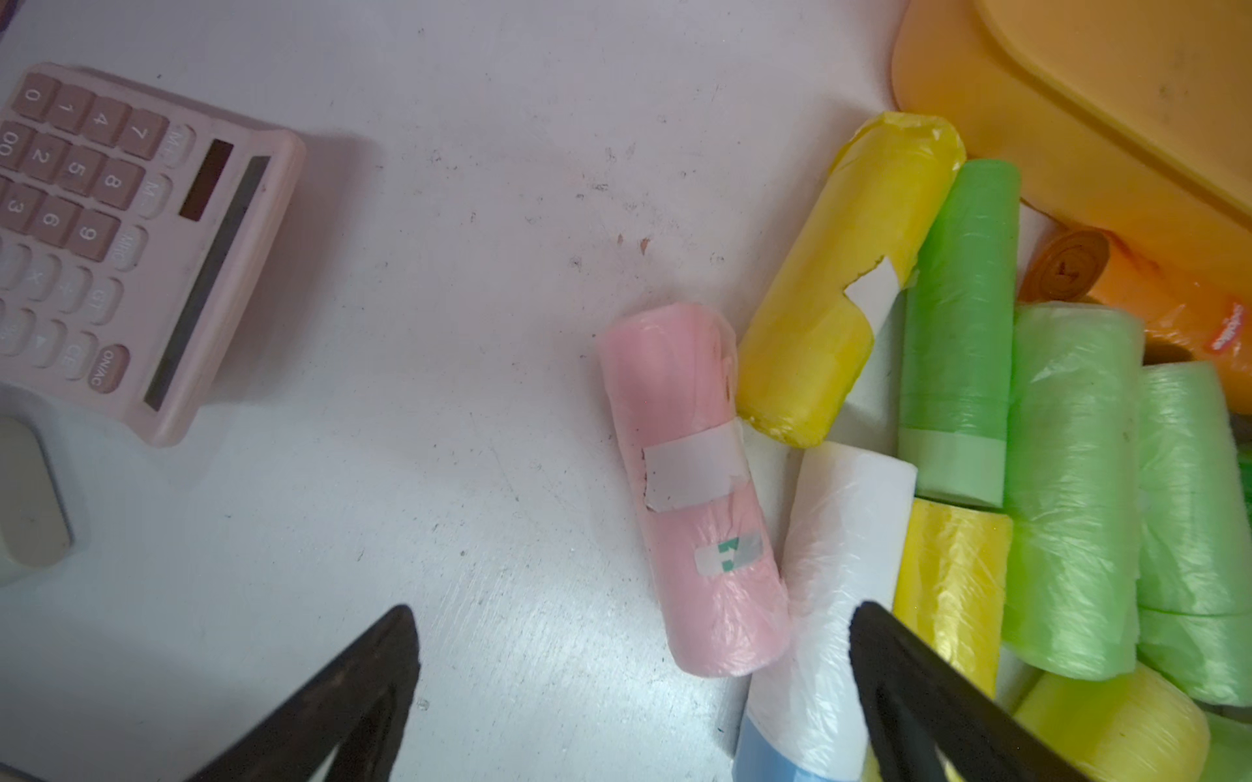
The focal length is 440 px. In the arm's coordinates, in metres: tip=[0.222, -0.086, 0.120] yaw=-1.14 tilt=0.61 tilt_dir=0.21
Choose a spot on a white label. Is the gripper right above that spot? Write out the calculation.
White label: pixel (698, 468)
Spot straight below the gripper: (593, 531)
Offset right in the image ≈ 0.036 m
Offset up in the image ≈ 0.030 m
Image right, in the arm's axes = (cos(yaw), sin(yaw)) = (cos(-1.14), sin(-1.14)) = (0.418, -0.909)
Image up, in the arm's axes = (-sin(yaw), cos(yaw)) = (0.909, 0.418)
Move = offset right × image right + offset up × image up = 0.036 × (0.418, -0.909) + 0.030 × (0.909, 0.418) = (0.042, -0.020) m
New position = tip + move = (0.222, -0.086) + (0.042, -0.020) = (0.264, -0.106) m
Distance to move = √(0.042² + (-0.020)²) = 0.047 m
Lined up (within 0.02 m)? 0.047 ≥ 0.02, so no
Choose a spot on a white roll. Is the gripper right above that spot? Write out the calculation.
White roll: pixel (854, 490)
Spot straight below the gripper: (593, 531)
Offset right in the image ≈ 0.105 m
Offset up in the image ≈ 0.020 m
Image right, in the arm's axes = (cos(yaw), sin(yaw)) = (cos(-1.14), sin(-1.14)) = (0.418, -0.909)
Image up, in the arm's axes = (-sin(yaw), cos(yaw)) = (0.909, 0.418)
Move = offset right × image right + offset up × image up = 0.105 × (0.418, -0.909) + 0.020 × (0.909, 0.418) = (0.062, -0.087) m
New position = tip + move = (0.222, -0.086) + (0.062, -0.087) = (0.284, -0.173) m
Distance to move = √(0.062² + (-0.087)²) = 0.107 m
Lined up (within 0.02 m)? 0.107 ≥ 0.02, so no
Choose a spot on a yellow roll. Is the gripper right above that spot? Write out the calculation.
Yellow roll: pixel (806, 346)
Spot straight below the gripper: (593, 531)
Offset right in the image ≈ 0.083 m
Offset up in the image ≈ 0.074 m
Image right, in the arm's axes = (cos(yaw), sin(yaw)) = (cos(-1.14), sin(-1.14)) = (0.418, -0.909)
Image up, in the arm's axes = (-sin(yaw), cos(yaw)) = (0.909, 0.418)
Move = offset right × image right + offset up × image up = 0.083 × (0.418, -0.909) + 0.074 × (0.909, 0.418) = (0.102, -0.045) m
New position = tip + move = (0.222, -0.086) + (0.102, -0.045) = (0.324, -0.131) m
Distance to move = √(0.102² + (-0.045)²) = 0.111 m
Lined up (within 0.02 m)? 0.111 ≥ 0.02, so no
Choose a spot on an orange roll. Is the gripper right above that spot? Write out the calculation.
Orange roll: pixel (1084, 267)
Spot straight below the gripper: (593, 531)
Offset right in the image ≈ 0.232 m
Offset up in the image ≈ 0.115 m
Image right, in the arm's axes = (cos(yaw), sin(yaw)) = (cos(-1.14), sin(-1.14)) = (0.418, -0.909)
Image up, in the arm's axes = (-sin(yaw), cos(yaw)) = (0.909, 0.418)
Move = offset right × image right + offset up × image up = 0.232 × (0.418, -0.909) + 0.115 × (0.909, 0.418) = (0.202, -0.163) m
New position = tip + move = (0.222, -0.086) + (0.202, -0.163) = (0.424, -0.249) m
Distance to move = √(0.202² + (-0.163)²) = 0.260 m
Lined up (within 0.02 m)? 0.260 ≥ 0.02, so no
